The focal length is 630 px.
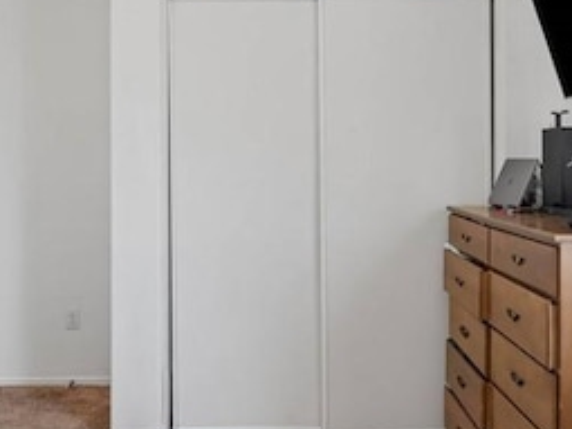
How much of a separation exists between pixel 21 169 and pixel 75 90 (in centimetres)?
53

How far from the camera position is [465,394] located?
101 inches

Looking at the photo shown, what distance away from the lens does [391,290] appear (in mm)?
2942

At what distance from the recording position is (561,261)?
1701 mm

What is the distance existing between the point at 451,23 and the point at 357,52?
46 cm

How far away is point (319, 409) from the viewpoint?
301 centimetres

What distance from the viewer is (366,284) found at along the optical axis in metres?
2.94

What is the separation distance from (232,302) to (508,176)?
134 cm

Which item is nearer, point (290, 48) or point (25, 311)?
point (290, 48)

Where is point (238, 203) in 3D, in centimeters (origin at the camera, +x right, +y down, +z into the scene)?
(-22, -6, 293)

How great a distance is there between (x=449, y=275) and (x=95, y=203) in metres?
1.93

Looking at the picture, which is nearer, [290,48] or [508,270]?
[508,270]

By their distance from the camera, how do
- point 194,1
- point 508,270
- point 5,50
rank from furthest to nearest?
point 5,50, point 194,1, point 508,270

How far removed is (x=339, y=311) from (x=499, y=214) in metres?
0.91

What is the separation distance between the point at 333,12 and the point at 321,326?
1450 mm

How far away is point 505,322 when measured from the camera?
6.90 feet

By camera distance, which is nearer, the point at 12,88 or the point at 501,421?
the point at 501,421

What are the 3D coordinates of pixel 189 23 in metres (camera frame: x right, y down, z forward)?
(-0.45, -0.89, 2.83)

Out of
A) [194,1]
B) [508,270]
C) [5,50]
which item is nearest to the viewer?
[508,270]

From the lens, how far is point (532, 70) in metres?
2.84

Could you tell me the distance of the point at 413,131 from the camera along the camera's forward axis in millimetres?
2890

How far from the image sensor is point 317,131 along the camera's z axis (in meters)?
2.90

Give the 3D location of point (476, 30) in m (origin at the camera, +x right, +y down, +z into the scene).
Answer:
(0.88, -0.86, 2.87)
